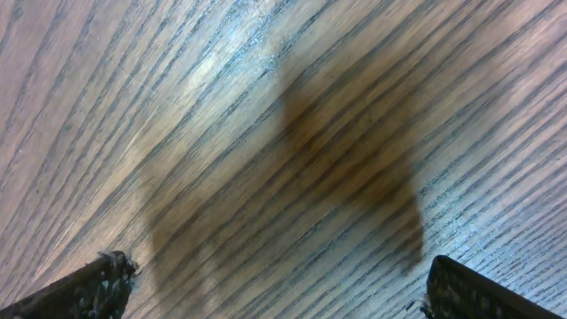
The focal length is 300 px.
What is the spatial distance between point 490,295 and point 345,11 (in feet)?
0.266

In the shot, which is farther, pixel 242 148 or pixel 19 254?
pixel 19 254

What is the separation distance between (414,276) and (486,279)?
33 mm

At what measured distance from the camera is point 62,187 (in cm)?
11.1

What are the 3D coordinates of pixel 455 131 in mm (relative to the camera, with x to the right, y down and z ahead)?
(52, -8, 90)

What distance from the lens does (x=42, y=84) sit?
101mm

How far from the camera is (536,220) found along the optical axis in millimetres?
95

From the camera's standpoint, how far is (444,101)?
3.48 inches

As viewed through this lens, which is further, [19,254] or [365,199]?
[19,254]

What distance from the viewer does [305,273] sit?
0.359 ft

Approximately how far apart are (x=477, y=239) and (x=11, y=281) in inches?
7.22

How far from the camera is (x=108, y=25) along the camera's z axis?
93 mm

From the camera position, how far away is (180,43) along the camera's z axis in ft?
0.302

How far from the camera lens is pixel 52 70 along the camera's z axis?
3.90 inches

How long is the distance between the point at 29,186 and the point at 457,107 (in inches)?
5.98

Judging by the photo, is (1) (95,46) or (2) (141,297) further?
(2) (141,297)

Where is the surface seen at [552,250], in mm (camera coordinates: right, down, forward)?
(88, 30, 97)

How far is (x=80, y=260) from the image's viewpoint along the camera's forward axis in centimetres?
11.9

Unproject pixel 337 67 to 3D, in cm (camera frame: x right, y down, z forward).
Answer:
(1.6, -2.7, 8.9)

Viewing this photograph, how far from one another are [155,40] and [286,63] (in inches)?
1.64

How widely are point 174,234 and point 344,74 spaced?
3.23 inches
